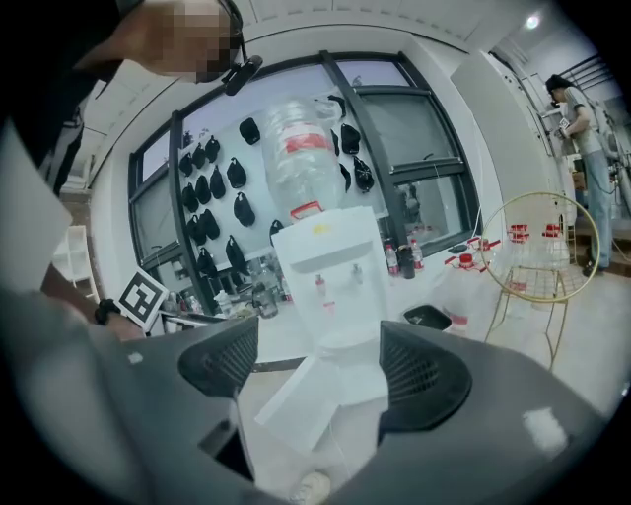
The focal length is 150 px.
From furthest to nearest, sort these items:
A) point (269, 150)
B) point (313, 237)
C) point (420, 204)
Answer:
point (420, 204), point (269, 150), point (313, 237)

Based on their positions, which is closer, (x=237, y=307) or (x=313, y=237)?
(x=313, y=237)

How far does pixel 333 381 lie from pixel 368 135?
152.2 centimetres

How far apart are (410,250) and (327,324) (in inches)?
27.00

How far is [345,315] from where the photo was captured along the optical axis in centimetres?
47.0

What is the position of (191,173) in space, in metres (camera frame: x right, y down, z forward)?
(-1.174, -0.721, 1.073)

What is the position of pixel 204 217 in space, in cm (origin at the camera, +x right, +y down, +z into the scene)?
(-94.5, -27.2, 107.5)

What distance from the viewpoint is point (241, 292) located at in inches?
47.26

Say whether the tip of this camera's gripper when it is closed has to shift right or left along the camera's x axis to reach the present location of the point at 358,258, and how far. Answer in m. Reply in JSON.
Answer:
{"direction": "right", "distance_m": 0.134}

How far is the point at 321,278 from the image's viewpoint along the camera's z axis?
0.410 m

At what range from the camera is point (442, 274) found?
77.1 centimetres

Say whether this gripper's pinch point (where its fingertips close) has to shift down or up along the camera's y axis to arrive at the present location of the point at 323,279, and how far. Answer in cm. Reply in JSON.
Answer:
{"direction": "down", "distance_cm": 3.8}

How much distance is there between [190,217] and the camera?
3.681ft

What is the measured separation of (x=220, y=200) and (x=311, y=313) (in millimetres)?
1208

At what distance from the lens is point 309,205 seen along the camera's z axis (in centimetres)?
46.6

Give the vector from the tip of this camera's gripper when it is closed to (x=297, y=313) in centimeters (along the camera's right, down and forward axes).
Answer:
(-11.9, 35.2, 80.5)

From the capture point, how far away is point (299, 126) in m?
0.415

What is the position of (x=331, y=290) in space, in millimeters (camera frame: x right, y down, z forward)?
(46, 128, 461)

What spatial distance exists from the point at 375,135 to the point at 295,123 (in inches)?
33.50

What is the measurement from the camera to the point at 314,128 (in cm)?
42.9

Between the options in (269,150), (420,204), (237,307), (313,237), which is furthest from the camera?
(420,204)

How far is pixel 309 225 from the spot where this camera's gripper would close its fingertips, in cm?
32.4

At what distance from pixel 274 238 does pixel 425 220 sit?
1364mm

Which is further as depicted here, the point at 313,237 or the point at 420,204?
the point at 420,204

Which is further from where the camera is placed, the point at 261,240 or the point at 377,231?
the point at 261,240

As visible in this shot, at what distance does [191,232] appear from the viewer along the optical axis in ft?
3.564

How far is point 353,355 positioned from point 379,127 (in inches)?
62.43
